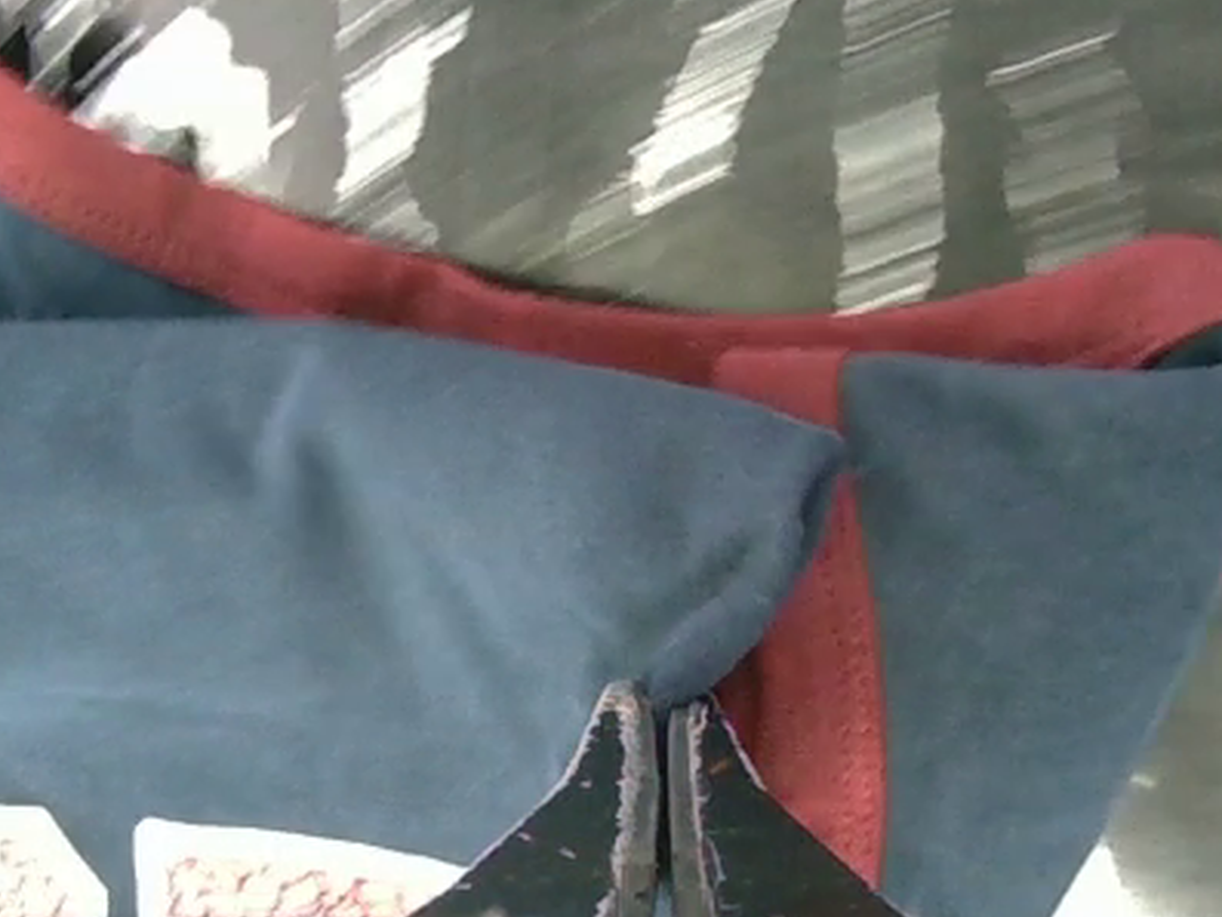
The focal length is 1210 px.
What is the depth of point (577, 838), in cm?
9.6
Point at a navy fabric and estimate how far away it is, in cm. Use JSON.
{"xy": [106, 576], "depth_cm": 16.7}
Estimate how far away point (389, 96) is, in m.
0.183
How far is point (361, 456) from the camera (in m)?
0.154
